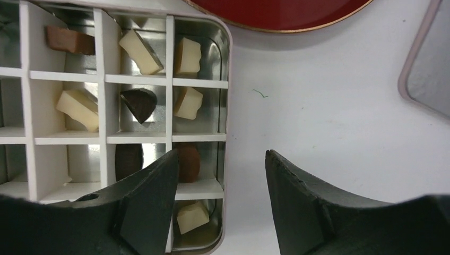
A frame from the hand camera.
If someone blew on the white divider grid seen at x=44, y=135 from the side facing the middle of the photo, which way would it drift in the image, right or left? left
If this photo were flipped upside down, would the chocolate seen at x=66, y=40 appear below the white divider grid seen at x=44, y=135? yes
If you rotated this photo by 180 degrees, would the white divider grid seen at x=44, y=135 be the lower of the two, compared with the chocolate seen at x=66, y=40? no
